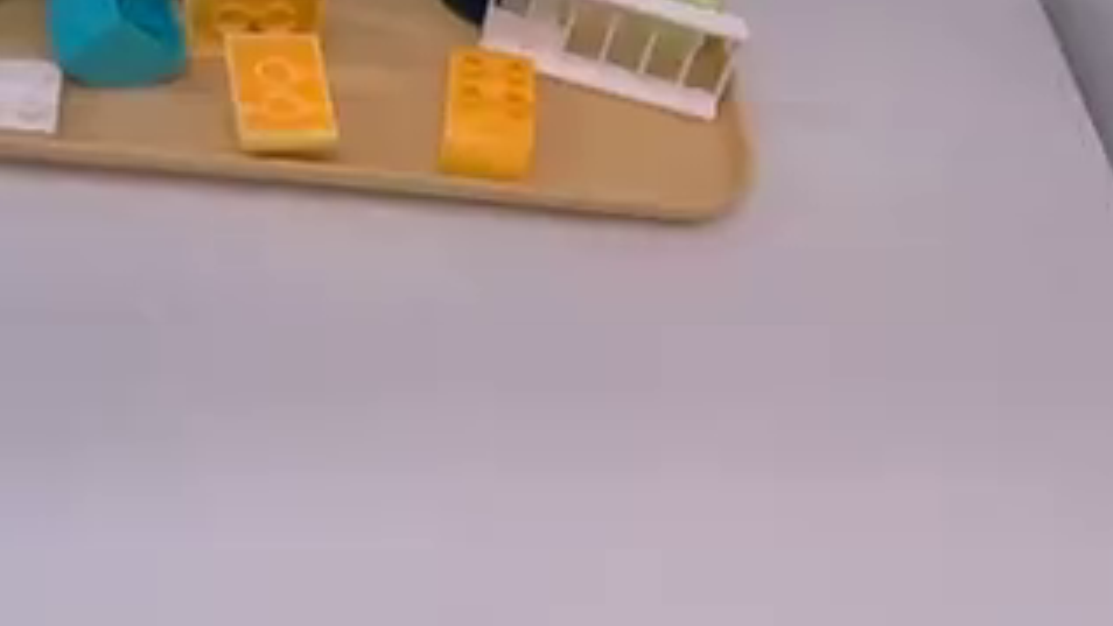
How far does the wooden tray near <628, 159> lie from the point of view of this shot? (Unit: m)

0.522m

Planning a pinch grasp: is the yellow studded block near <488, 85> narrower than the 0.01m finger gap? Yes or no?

no

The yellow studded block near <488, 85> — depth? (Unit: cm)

49.5cm

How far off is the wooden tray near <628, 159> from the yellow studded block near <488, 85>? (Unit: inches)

2.4in

